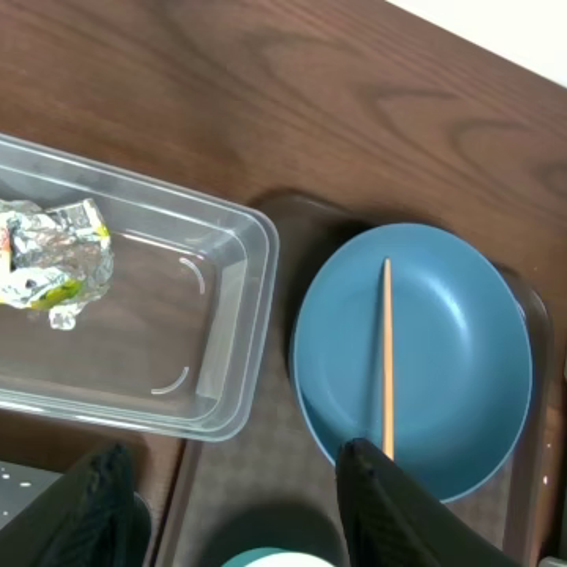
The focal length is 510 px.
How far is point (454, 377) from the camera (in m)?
0.420
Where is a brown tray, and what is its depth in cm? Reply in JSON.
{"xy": [252, 501], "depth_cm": 36.7}
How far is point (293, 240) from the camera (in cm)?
40.6
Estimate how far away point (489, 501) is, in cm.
41.9
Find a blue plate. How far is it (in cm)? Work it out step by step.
Pixel: (463, 352)
Edge pixels: (300, 316), (529, 395)
Size in the image = √((529 - 300)² + (395 - 316)²) = 242 px
Actual size ≈ 18.6 cm
Depth = focal length · actual size / size in the image = 510 · 18.6 / 242 = 39.2 cm
